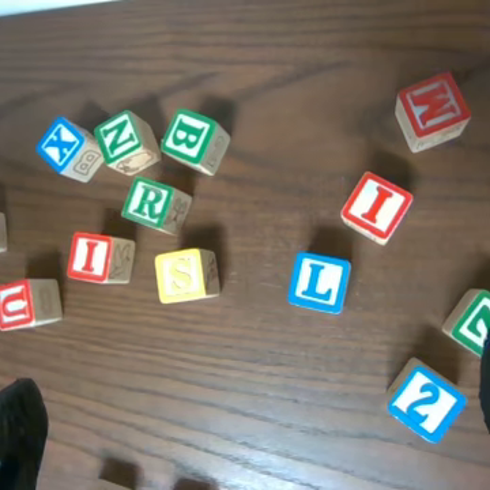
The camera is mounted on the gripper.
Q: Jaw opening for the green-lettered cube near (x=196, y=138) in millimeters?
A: 39 mm
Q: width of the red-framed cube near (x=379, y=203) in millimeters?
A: 29 mm
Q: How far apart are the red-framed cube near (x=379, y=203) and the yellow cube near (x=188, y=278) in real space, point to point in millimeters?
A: 119 mm
